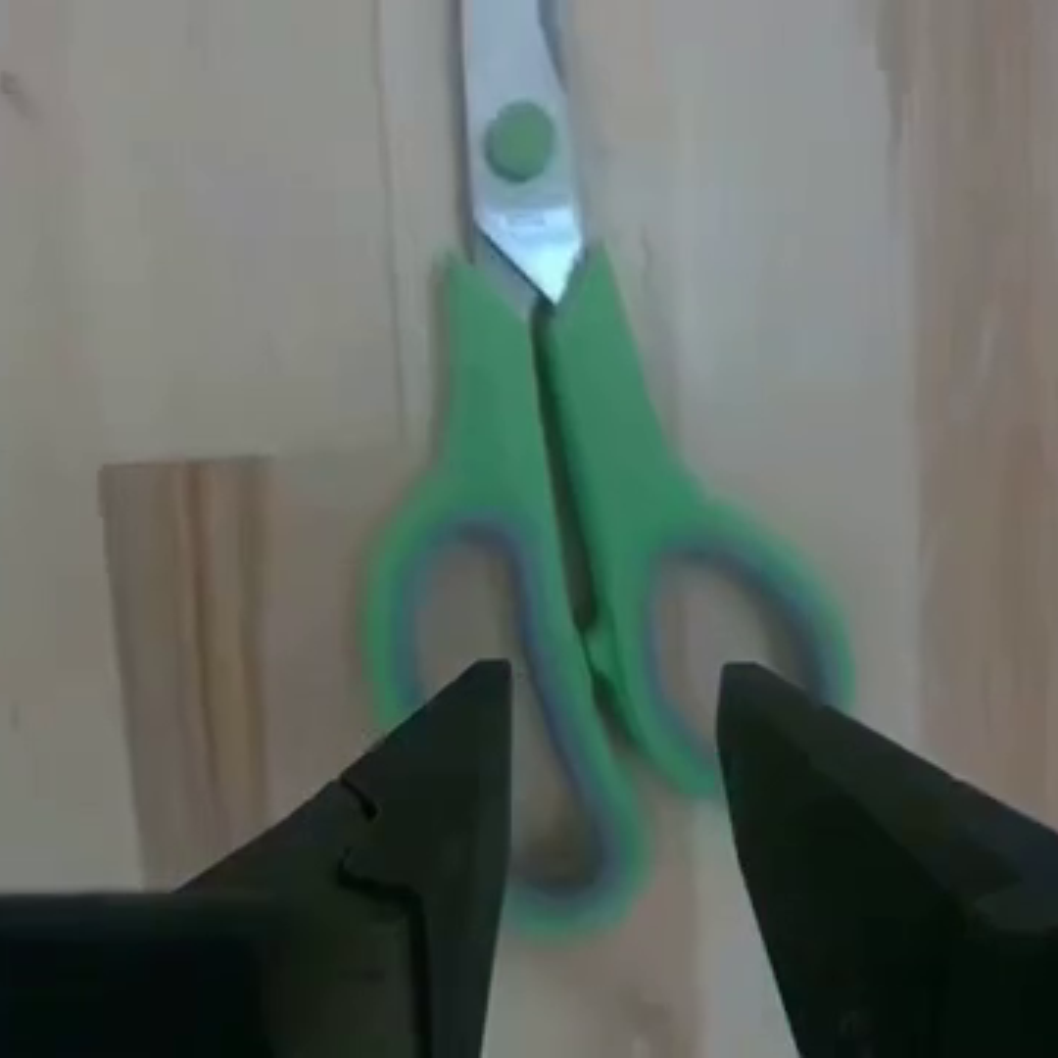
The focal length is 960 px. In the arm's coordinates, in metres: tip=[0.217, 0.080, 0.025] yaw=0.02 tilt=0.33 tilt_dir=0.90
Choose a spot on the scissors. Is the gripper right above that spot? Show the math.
Scissors: pixel (615, 456)
Going straight down, the gripper lands at: (541, 627)
Offset right in the picture ≈ 0.012 m
Offset up in the picture ≈ 0.027 m
Picture right, in the arm's axes = (cos(yaw), sin(yaw)) = (cos(0.02), sin(0.02)) = (1.000, 0.020)
Picture up, in the arm's axes = (-sin(yaw), cos(yaw)) = (-0.020, 1.000)
Move = offset right × picture right + offset up × picture up = 0.012 × (1.000, 0.020) + 0.027 × (-0.020, 1.000) = (0.011, 0.027) m
New position = tip + move = (0.217, 0.080) + (0.011, 0.027) = (0.228, 0.107) m
Length of the move = √(0.011² + 0.027²) = 0.029 m
Lined up (within 0.02 m)? 0.029 ≥ 0.02, so no
